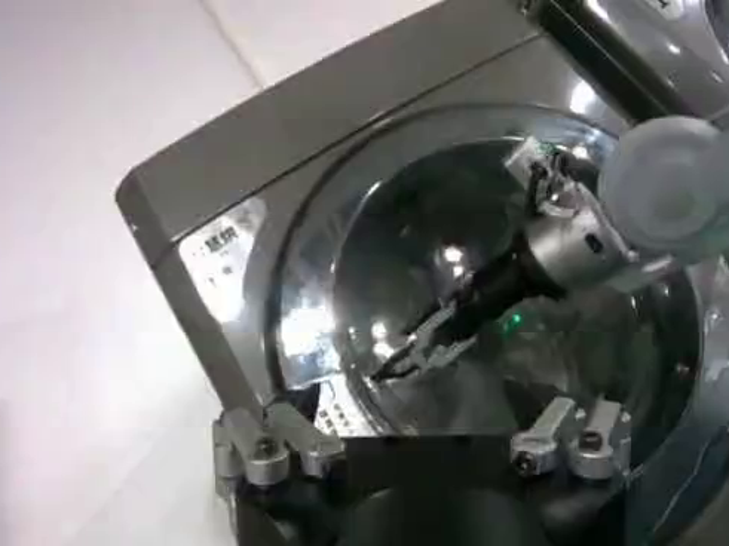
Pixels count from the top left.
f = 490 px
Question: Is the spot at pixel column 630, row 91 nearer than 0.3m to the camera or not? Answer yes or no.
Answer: No

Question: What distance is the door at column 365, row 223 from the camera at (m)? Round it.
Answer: 0.60m

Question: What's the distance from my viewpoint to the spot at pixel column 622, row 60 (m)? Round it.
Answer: 0.70m

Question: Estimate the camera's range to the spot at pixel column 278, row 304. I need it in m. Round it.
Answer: 0.58m

